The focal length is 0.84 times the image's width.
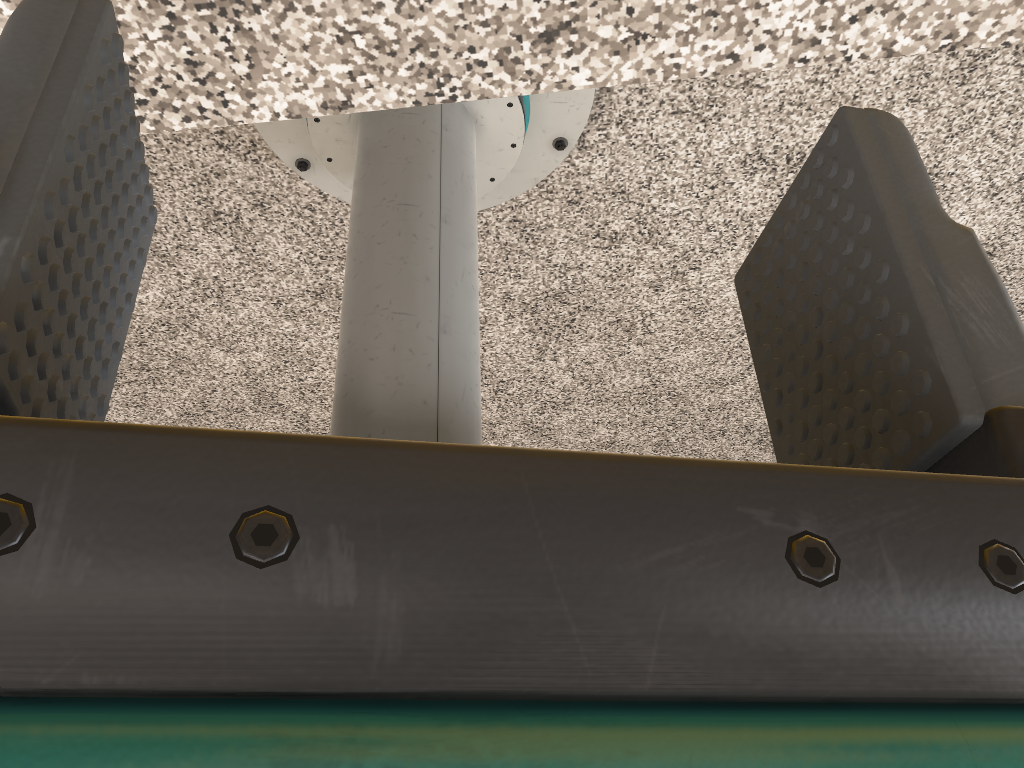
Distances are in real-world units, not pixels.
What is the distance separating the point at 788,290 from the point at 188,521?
97 mm

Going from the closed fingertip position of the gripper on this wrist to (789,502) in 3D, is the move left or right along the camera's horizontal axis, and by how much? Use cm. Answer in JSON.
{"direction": "right", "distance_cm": 2.8}

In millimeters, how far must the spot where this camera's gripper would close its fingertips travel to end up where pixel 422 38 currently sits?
389

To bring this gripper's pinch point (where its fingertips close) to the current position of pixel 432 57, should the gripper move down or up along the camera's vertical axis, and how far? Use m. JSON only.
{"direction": "up", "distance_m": 0.153}

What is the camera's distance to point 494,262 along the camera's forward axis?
1710mm

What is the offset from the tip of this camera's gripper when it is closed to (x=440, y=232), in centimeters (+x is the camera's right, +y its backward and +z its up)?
(-8.2, -92.4, 15.2)

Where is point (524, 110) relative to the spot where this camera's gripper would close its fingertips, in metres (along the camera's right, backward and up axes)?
(0.023, -1.121, 0.363)

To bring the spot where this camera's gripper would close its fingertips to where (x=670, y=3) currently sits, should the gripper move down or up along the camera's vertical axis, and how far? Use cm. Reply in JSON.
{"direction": "up", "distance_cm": 17.3}

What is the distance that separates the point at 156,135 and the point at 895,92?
1.210 meters

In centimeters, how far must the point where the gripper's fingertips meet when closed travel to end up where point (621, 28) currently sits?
39.4

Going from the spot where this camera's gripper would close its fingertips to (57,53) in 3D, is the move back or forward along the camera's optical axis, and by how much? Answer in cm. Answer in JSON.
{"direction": "back", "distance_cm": 3.1}

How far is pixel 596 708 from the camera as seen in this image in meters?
0.062

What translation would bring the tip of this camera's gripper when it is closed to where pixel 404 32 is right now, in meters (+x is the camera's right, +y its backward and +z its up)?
(-0.055, -0.349, 0.161)

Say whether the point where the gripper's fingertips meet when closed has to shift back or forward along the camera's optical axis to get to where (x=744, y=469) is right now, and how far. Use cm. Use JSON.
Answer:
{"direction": "back", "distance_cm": 5.3}

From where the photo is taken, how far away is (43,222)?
86mm

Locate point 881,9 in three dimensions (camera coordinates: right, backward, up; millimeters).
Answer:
(203, -475, 206)

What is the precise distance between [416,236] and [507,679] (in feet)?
3.283

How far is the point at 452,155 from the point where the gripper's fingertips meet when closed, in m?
1.051

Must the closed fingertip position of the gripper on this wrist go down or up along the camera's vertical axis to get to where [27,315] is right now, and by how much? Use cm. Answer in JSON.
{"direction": "down", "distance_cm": 2.6}

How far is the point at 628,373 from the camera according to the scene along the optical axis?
6.748ft
